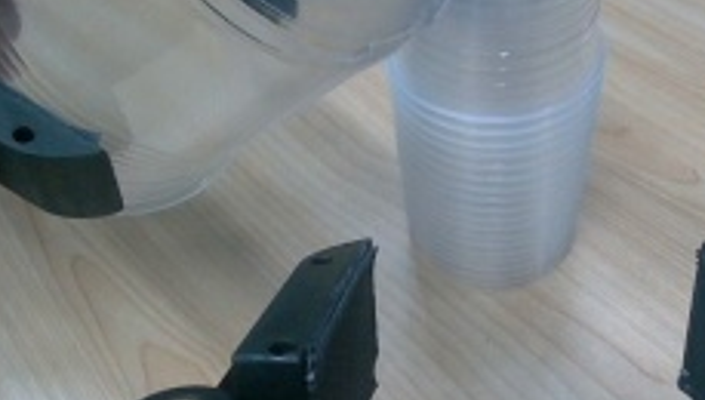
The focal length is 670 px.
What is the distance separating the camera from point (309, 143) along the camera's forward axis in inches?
13.01

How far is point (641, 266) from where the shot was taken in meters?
0.258

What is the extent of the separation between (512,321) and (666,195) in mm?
97

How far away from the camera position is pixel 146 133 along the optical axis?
0.128 meters

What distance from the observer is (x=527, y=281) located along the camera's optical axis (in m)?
0.258

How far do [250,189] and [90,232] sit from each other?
0.069 m

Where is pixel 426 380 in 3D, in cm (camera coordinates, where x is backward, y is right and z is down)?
(-24.0, 2.7, 6.6)

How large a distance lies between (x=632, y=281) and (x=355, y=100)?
0.165 m

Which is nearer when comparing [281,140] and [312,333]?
[312,333]

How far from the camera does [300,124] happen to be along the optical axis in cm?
34.0

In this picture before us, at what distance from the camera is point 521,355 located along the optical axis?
24.1cm

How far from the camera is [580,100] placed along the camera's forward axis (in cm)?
20.0

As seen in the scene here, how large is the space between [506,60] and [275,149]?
16.6 centimetres

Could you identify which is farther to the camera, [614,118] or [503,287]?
[614,118]

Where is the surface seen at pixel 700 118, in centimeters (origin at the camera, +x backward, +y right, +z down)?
(-31.0, 17.0, -4.1)

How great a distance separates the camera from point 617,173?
0.293 m

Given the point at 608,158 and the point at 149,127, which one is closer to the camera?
the point at 149,127
